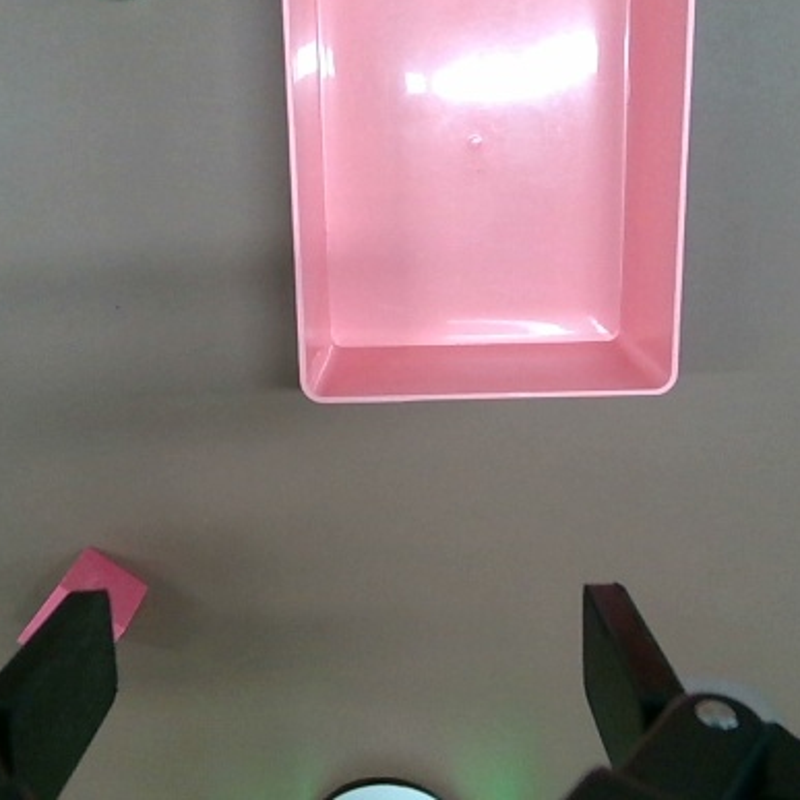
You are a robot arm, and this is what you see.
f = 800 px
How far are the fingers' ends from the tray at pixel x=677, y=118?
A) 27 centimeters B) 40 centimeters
B)
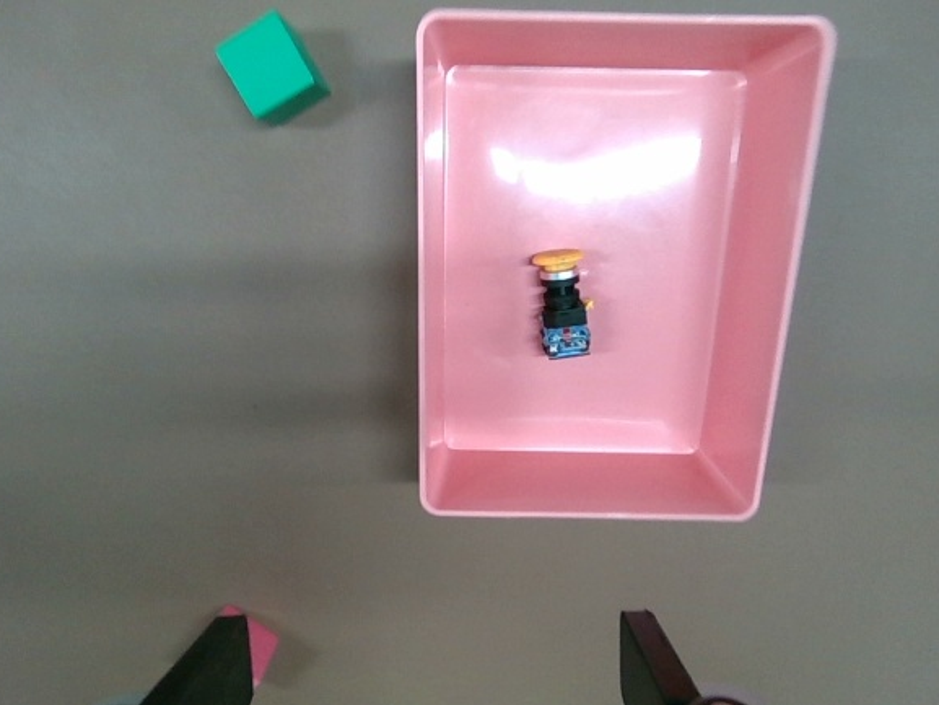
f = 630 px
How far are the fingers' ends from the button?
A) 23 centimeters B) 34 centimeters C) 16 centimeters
B)
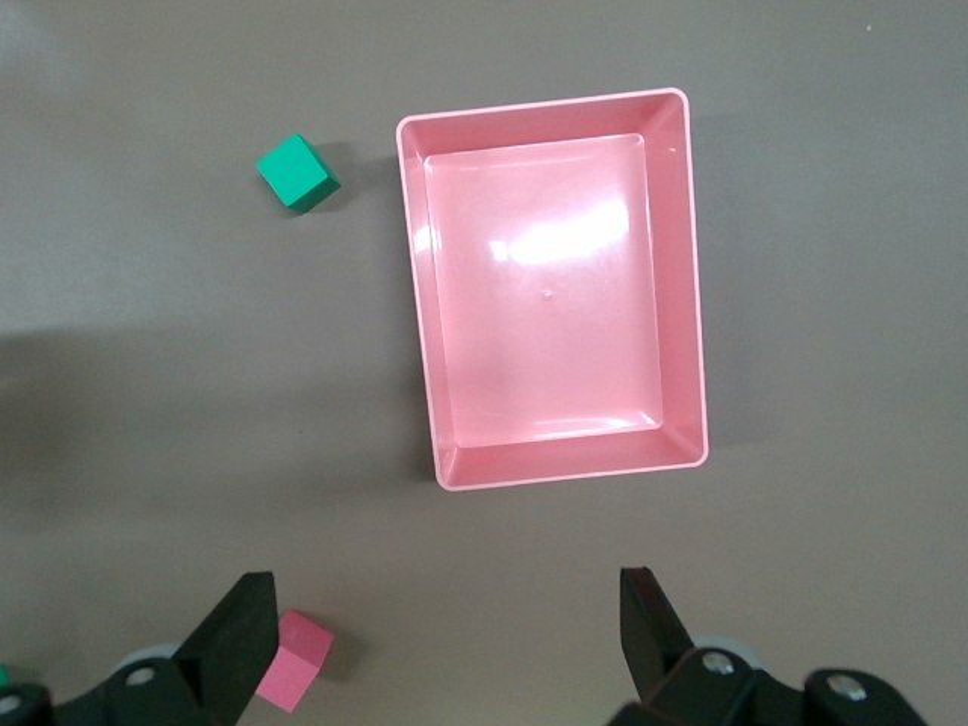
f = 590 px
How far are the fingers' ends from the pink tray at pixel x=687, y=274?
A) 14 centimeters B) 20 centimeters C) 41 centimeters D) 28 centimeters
C)
